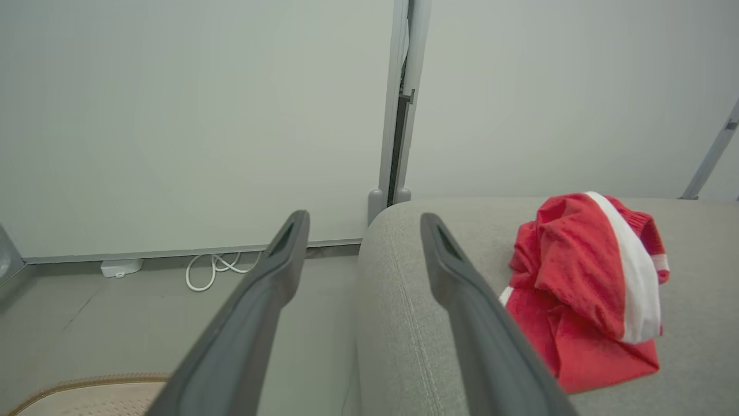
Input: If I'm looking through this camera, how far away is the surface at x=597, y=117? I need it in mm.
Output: 745mm
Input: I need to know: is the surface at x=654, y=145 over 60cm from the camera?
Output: yes
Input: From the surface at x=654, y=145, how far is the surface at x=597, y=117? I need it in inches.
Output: 10.8in
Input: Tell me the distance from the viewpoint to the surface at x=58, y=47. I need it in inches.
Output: 19.2in
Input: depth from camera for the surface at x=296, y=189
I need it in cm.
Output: 71.6cm
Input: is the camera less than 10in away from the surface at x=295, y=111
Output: no
